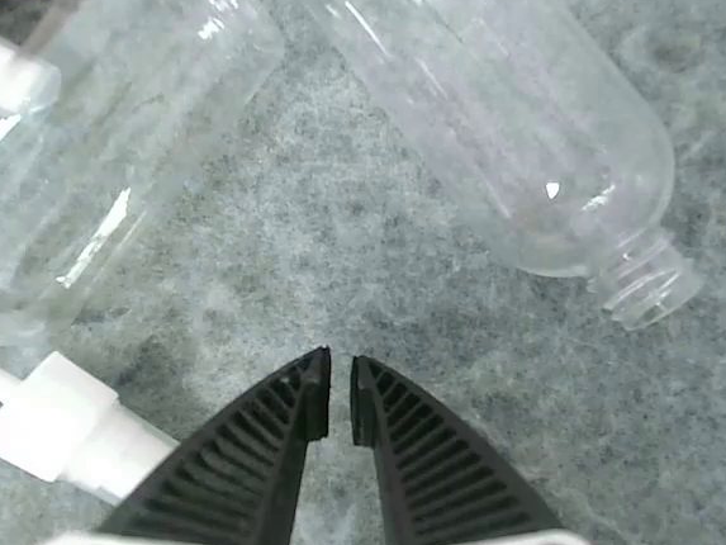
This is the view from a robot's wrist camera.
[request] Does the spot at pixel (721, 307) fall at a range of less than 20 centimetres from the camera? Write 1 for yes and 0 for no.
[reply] 1
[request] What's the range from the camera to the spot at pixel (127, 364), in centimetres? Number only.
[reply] 14.6
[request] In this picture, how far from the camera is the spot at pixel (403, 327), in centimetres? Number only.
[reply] 14.2
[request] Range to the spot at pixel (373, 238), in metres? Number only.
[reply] 0.147
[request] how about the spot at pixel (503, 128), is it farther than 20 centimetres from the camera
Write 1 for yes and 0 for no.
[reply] 0
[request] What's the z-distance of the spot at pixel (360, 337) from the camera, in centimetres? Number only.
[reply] 14.2
